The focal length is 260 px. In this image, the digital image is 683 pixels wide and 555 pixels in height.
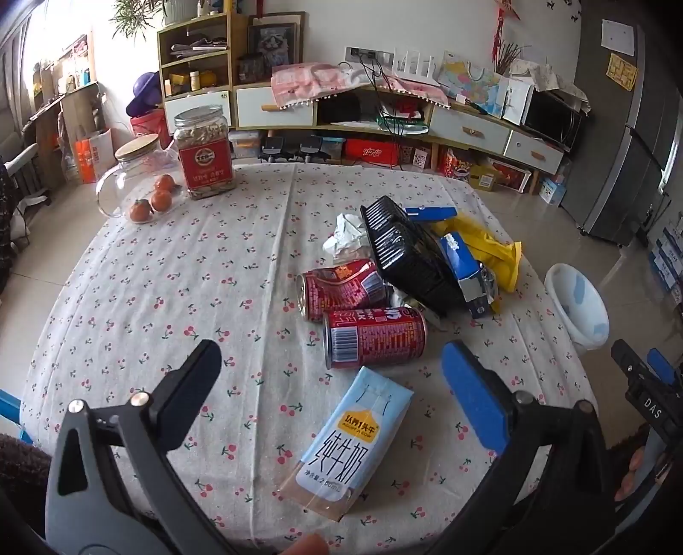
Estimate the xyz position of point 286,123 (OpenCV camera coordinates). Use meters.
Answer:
(-0.208, -0.679, 1.084)

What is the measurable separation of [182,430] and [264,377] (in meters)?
0.15

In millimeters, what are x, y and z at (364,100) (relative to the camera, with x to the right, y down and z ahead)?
(174, -856, 1140)

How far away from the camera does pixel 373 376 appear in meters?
0.19

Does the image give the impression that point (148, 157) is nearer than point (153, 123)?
Yes

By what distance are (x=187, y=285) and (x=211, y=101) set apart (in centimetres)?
112.1

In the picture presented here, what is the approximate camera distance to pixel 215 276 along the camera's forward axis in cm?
29.2

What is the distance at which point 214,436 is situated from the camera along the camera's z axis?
6.70 inches

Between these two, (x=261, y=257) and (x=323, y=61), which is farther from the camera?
(x=323, y=61)

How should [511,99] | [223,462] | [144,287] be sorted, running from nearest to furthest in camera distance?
[223,462] < [144,287] < [511,99]

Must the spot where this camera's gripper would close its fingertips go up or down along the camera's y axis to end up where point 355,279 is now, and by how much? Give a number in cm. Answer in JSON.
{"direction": "up", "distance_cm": 2.4}

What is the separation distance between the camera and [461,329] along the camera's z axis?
26.4 cm

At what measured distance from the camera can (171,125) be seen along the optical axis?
1021mm

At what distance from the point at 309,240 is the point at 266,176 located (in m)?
0.19

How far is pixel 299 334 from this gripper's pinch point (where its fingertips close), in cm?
12.8

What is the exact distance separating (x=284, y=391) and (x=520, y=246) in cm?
34.5

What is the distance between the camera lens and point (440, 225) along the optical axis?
0.33 metres

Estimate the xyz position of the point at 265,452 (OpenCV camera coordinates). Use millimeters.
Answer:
(-52, 147, 167)

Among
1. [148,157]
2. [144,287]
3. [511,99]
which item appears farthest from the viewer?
[511,99]

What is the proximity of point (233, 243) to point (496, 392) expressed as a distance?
0.33 m

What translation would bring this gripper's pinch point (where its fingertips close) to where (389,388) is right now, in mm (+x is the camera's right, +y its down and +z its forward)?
(46, 57, 52)

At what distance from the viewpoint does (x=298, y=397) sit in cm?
20.7

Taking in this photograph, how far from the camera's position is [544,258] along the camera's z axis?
2.862ft

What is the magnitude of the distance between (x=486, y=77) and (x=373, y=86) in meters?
0.74

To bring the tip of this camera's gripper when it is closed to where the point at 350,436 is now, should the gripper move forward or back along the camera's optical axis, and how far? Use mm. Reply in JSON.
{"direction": "forward", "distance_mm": 24}

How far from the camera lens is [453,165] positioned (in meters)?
1.16

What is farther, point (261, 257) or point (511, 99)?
point (511, 99)
